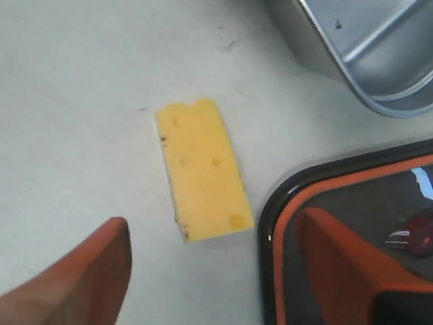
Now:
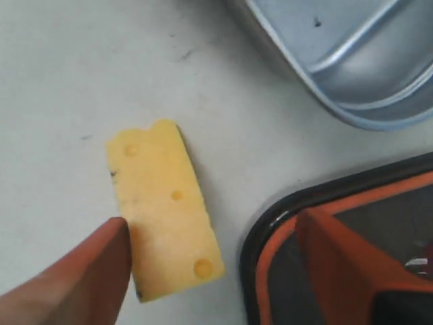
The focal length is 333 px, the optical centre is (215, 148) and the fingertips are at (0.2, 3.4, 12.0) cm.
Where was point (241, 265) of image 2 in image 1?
[261, 225]
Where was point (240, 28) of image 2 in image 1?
[275, 24]
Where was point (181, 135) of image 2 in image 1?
[219, 112]
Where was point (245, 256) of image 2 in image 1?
[265, 219]
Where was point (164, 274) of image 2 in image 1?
[204, 222]
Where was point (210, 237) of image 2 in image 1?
[242, 199]
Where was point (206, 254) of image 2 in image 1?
[239, 211]
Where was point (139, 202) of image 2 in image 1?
[185, 165]
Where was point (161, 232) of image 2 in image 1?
[202, 190]
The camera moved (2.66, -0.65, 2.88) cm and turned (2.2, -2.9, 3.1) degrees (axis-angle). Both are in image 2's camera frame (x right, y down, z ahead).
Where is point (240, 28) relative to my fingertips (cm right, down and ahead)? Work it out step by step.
Match in image 1: (275, 24)
Lens distortion: small
Corrected for the turn = (275, 24) rotated by (-2.2, 2.9, -3.1) degrees = (285, 34)
Parallax in x = 285 − 240 = 45 px
Pixels from centre = 285 − 215 = 70 px
Depth = (focal length × move right − pixels from centre × move ahead) ÷ parallax = (333 × 2.66 − 70 × 2.88) ÷ 45 = (885.78 − 201.6) ÷ 45 = 684.18 ÷ 45 = 15.2 cm
Right of the camera = (x − centre x) × depth ÷ focal length = (240 − 215) × 15.2 ÷ 333 = 1.1 cm
Down from the camera = (y − centre y) × depth ÷ focal length = (28 − 148) × 15.2 ÷ 333 = -5.5 cm
From the fingertips = (right, down, depth) − fingertips = (1.1, -5.5, 15.2) − (0.2, 3.4, 12.0) = (0.9, -8.9, 3.2) cm
Between the fingers? no
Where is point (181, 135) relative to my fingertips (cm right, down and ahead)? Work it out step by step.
Match in image 1: (219, 112)
Lens distortion: small
Corrected for the turn = (219, 112) rotated by (-2.2, 2.9, -3.1) degrees = (234, 124)
Parallax in x = 234 − 181 = 53 px
Pixels from centre = 234 − 215 = 19 px
Depth = (focal length × move right − pixels from centre × move ahead) ÷ parallax = (333 × 2.66 − 19 × 2.88) ÷ 53 = (885.78 − 54.72) ÷ 53 = 831.06 ÷ 53 = 15.7 cm
Right of the camera = (x − centre x) × depth ÷ focal length = (181 − 215) × 15.7 ÷ 333 = -1.6 cm
Down from the camera = (y − centre y) × depth ÷ focal length = (135 − 148) × 15.7 ÷ 333 = -0.6 cm
From the fingertips = (right, down, depth) − fingertips = (-1.6, -0.6, 15.7) − (0.2, 3.4, 12.0) = (-1.8, -4.0, 3.7) cm
Between the fingers? no
